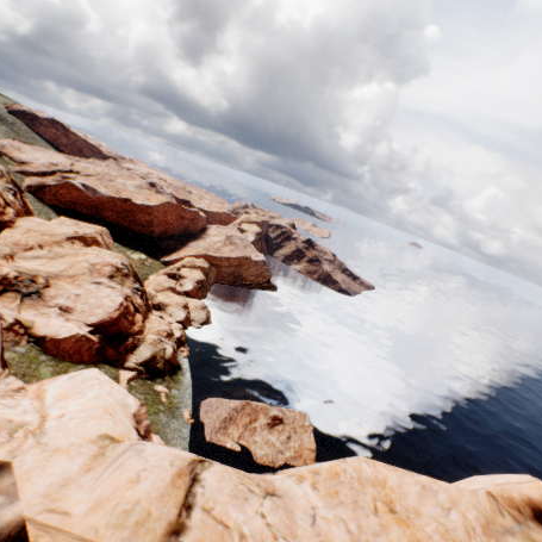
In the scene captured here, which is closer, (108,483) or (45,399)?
(108,483)

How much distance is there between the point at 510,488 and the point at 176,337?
144 ft

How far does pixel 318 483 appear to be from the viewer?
37.5 feet

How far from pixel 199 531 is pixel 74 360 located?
113ft

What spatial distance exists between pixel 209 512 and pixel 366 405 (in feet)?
171

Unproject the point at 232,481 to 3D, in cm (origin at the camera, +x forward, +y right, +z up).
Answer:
(917, -98, -544)

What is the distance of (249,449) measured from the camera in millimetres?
38193

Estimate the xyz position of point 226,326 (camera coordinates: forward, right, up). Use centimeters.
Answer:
(6392, -757, -996)

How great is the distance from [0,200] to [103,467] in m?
56.1

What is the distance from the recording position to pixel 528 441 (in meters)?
62.0

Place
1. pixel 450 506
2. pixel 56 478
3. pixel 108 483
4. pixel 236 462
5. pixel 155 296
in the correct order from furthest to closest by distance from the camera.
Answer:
pixel 155 296 > pixel 236 462 > pixel 450 506 > pixel 56 478 > pixel 108 483

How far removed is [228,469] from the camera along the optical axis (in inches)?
381

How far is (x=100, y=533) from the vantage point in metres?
6.60

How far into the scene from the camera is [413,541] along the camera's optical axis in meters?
10.0

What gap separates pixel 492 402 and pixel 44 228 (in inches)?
3303

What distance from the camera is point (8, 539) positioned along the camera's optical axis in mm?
3488

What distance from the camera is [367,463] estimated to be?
43.3 ft

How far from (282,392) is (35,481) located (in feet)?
147

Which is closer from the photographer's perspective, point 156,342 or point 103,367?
point 103,367

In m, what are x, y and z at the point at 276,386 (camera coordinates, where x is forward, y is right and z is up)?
(51.58, 0.78, -16.41)

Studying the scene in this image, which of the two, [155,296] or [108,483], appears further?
[155,296]

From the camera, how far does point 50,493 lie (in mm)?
7984

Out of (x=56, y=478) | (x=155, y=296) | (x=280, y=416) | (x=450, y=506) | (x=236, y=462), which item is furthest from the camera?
(x=155, y=296)
